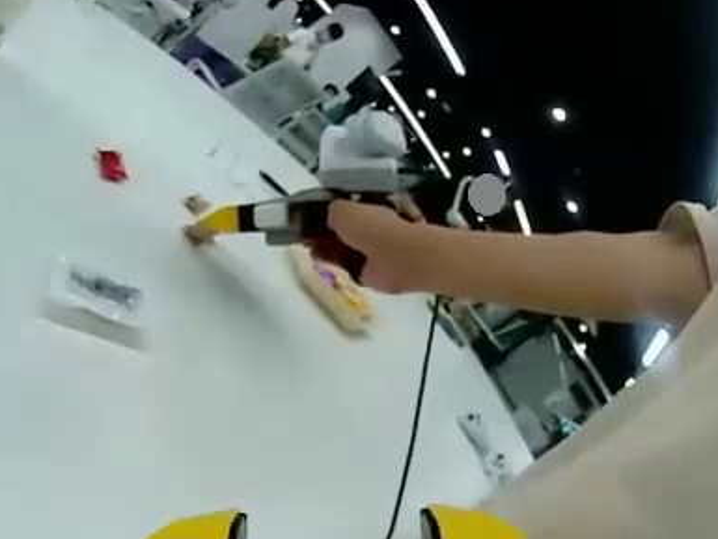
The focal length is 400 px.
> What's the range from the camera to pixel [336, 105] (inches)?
I'd estimate 159.6 in.
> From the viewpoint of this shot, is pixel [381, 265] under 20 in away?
yes
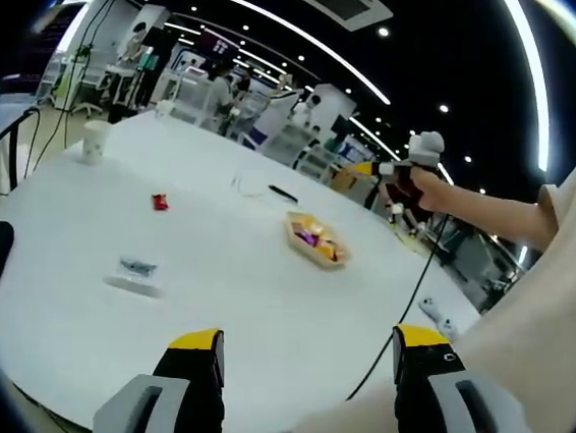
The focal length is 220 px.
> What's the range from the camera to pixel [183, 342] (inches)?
I'd estimate 3.3 in.
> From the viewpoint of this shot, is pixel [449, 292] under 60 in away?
yes
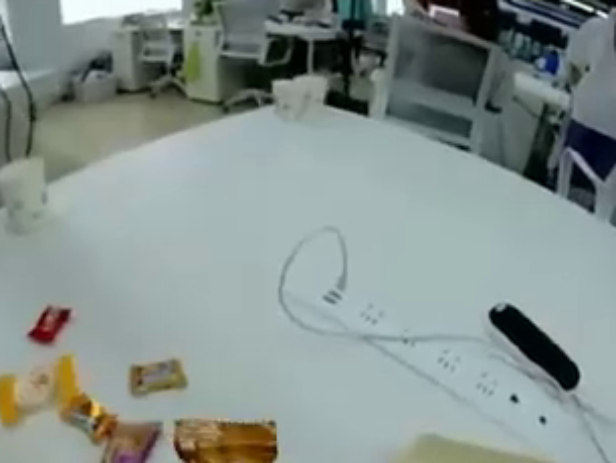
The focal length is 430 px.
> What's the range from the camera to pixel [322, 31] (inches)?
I'd estimate 137.8 in.
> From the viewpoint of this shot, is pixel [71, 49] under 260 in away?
yes
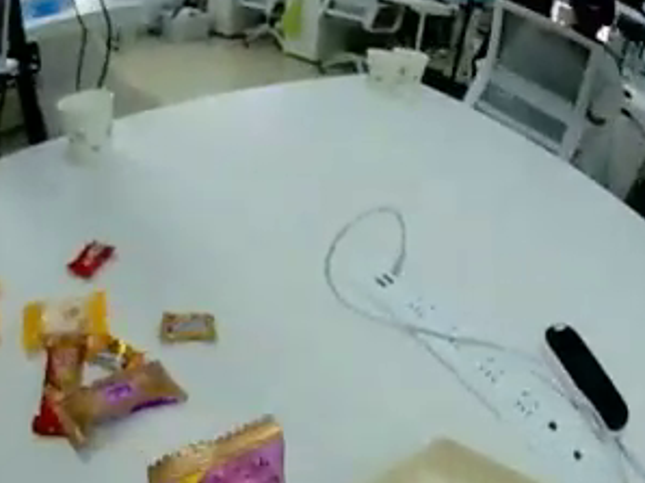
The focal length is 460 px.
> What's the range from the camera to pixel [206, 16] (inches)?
I'd estimate 168.0 in.
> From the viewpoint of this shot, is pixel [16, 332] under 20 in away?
yes
